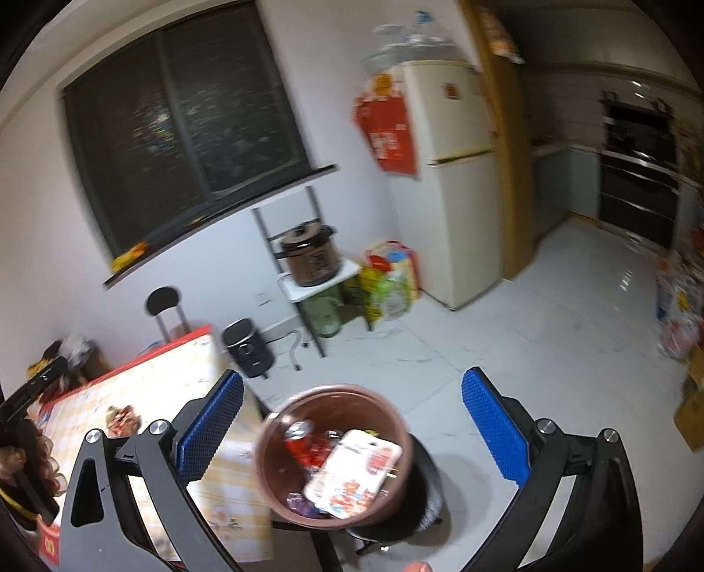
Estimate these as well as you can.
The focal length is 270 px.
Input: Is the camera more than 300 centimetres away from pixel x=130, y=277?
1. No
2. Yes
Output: 1.
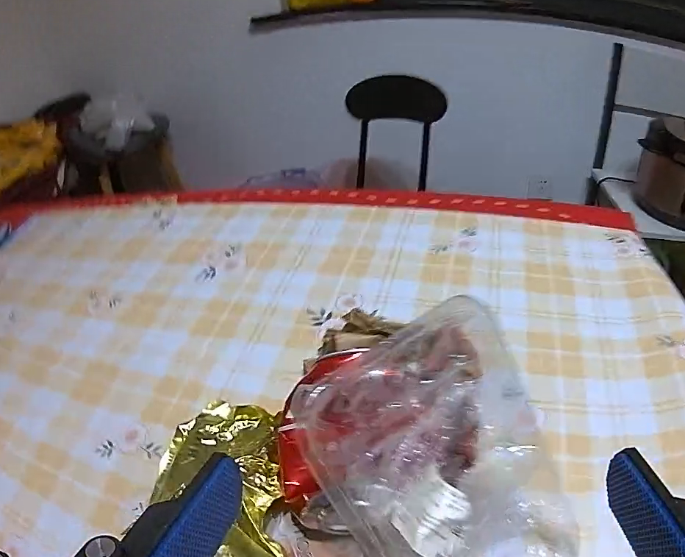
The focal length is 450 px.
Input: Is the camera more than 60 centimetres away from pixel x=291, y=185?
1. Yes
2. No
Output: 1.
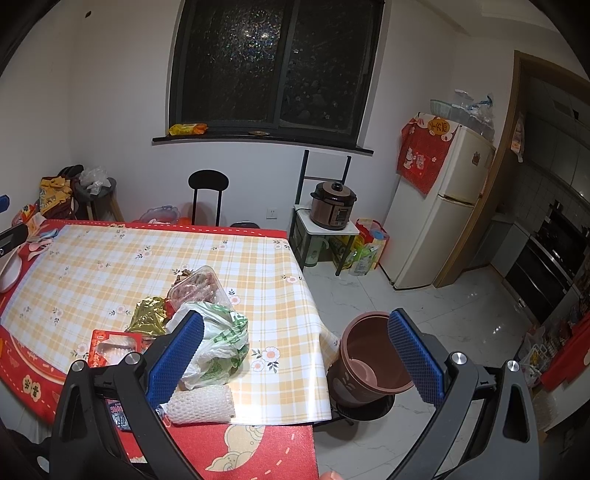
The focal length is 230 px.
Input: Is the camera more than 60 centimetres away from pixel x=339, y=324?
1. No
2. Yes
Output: 2.
